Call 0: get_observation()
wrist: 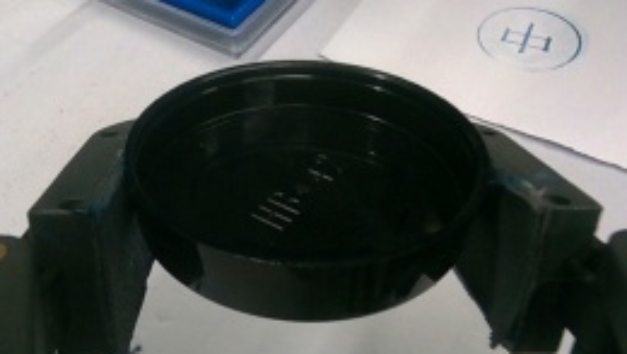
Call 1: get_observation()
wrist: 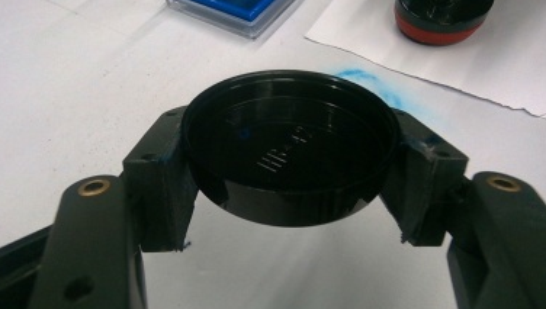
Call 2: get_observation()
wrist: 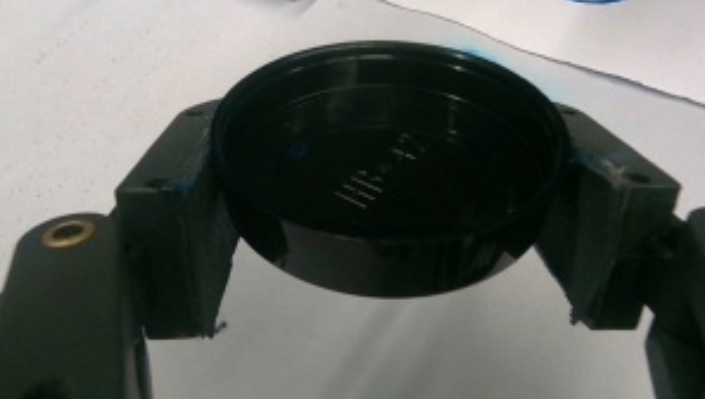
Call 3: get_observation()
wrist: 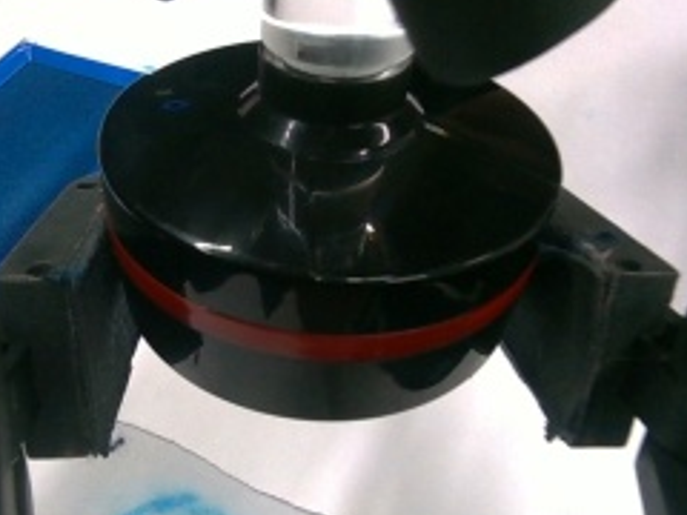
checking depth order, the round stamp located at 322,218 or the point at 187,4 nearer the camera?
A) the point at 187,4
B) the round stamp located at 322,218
B
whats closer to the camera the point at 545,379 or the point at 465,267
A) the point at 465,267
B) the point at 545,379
A
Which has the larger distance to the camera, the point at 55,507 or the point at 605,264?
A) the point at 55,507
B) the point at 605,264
A
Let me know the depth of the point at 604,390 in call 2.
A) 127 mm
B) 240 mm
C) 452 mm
A
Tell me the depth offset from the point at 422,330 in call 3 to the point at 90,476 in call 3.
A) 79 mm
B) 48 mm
A
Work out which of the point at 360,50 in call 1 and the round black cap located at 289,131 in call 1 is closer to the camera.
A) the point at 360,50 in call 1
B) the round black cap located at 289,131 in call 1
B
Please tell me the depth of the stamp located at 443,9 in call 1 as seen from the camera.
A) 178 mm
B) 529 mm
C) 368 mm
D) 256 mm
A
